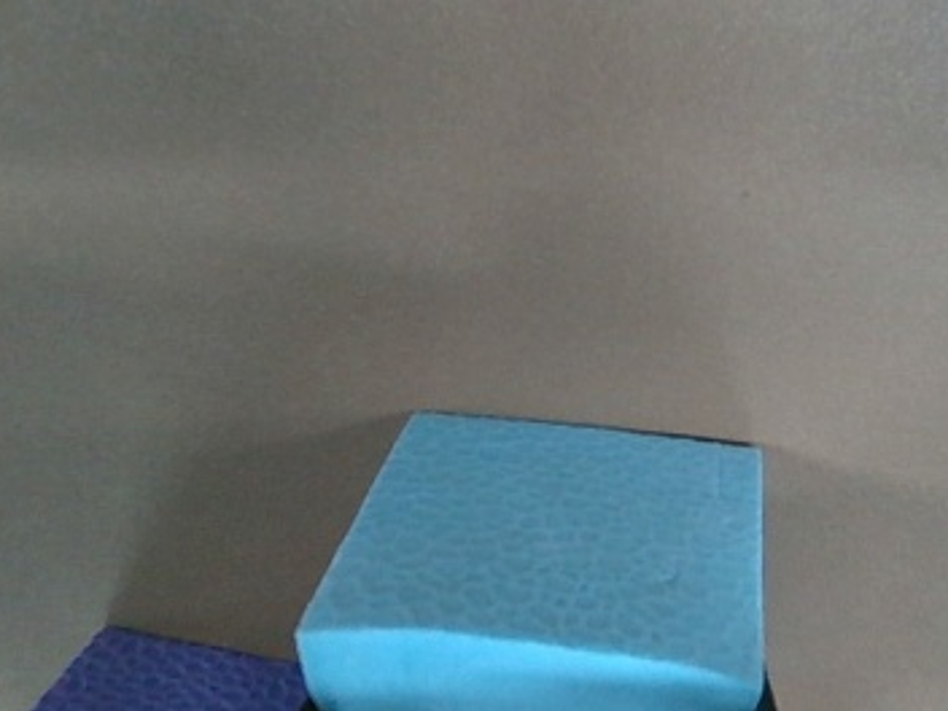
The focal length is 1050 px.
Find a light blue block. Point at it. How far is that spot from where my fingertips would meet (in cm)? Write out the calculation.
Where the fingertips would meet: at (546, 685), depth ≈ 16.4 cm
Light blue block: at (534, 626), depth ≈ 12.3 cm
Ahead = object depth - fingertip depth = 12.3 - 16.4 = -4.1 cm
Right of the fingertips ≈ 0.1 cm
Down from the fingertips ≈ -2.2 cm
Total distance = sqrt(ahead^2 + right^2 + down^2) = sqrt((-4.1)^2 + 0.1^2 + (-2.2)^2) = 4.7 cm
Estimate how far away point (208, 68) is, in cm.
16.2
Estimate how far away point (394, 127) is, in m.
0.162
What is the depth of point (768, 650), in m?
0.189
